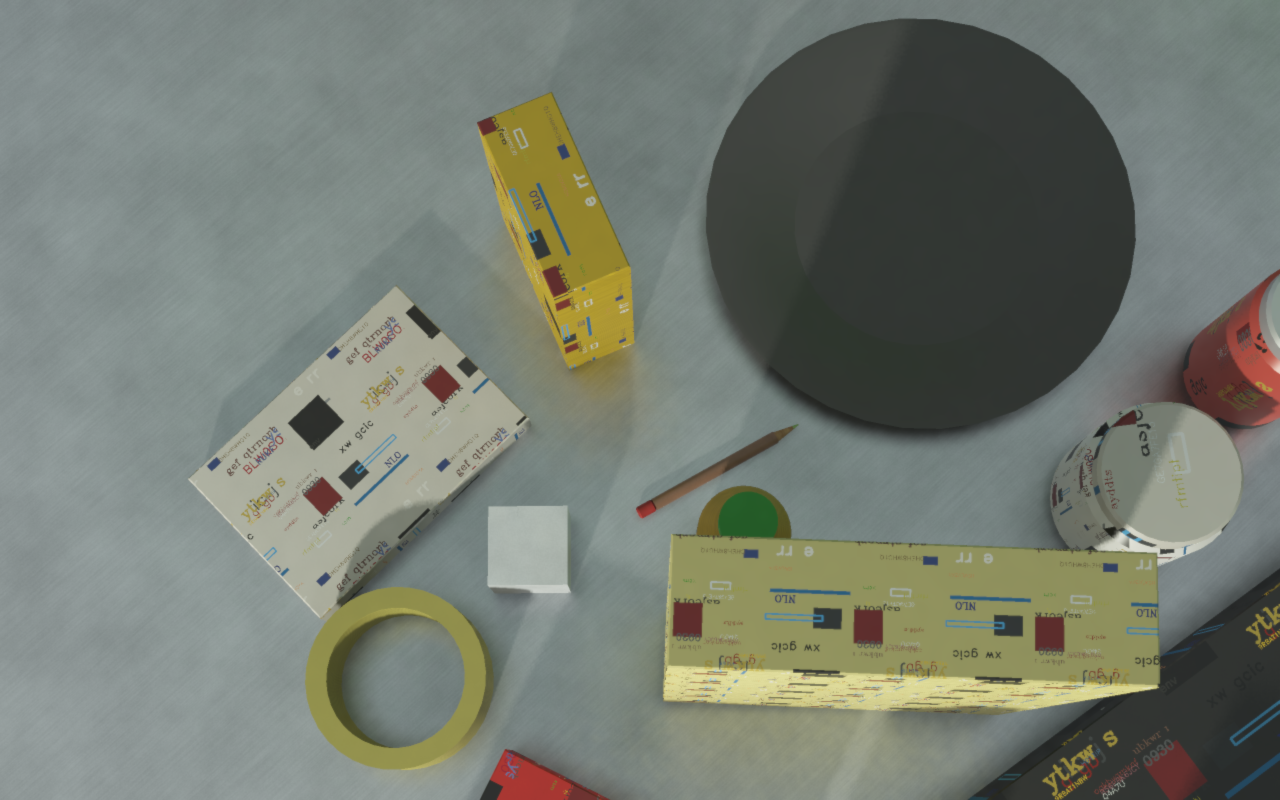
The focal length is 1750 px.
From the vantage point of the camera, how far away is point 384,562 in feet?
3.31

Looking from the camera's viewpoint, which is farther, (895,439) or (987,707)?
(895,439)

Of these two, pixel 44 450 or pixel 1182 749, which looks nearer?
pixel 1182 749

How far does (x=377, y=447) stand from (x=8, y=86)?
0.33m

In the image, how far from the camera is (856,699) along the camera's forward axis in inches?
34.60

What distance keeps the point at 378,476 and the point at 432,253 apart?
0.14m

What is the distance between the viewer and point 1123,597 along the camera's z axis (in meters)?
0.68

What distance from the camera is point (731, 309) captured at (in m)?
1.03

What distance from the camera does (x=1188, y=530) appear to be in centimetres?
91.5

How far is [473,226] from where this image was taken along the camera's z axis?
3.486ft

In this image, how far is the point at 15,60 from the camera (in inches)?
42.82

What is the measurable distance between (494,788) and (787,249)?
0.36 metres

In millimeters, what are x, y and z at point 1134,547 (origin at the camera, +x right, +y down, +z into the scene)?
(263, 79, 932)

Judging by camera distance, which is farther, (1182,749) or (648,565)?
(648,565)

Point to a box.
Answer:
[560,229]

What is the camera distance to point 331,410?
1015 mm

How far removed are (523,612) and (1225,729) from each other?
1.287 ft

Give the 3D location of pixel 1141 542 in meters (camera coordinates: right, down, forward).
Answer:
(0.264, 0.075, 0.923)
